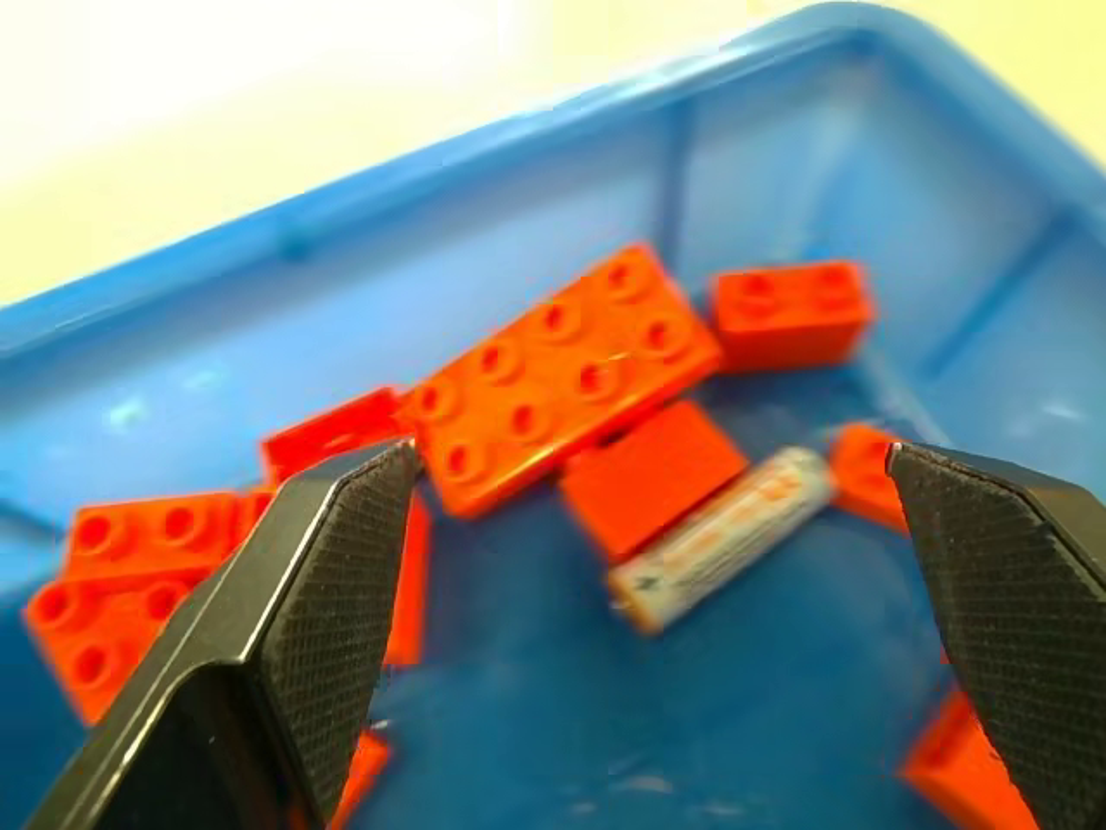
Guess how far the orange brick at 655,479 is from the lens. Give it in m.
Somewhere near 0.140 m.
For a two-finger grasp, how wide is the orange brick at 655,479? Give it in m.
Approximately 0.020 m.
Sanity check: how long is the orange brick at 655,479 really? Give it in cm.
Roughly 3.6 cm.
